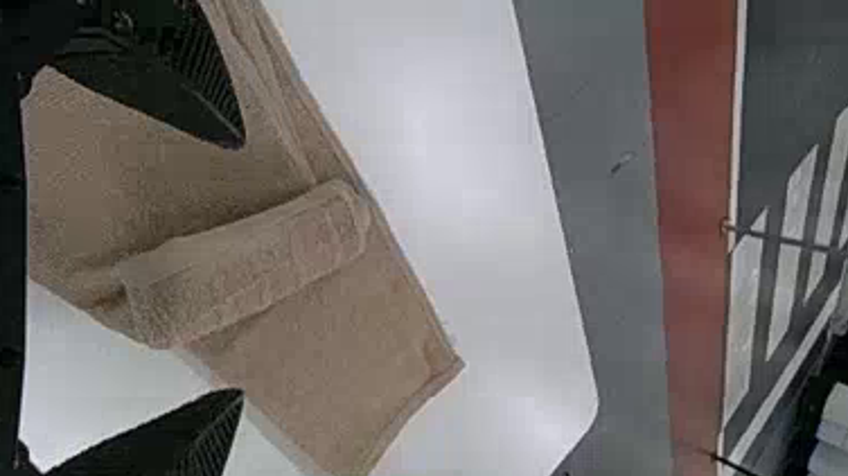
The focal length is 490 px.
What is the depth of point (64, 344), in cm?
28.4
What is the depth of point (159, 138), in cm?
27.4
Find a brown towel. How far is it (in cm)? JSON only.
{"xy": [168, 215], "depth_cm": 28.8}
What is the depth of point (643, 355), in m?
2.860
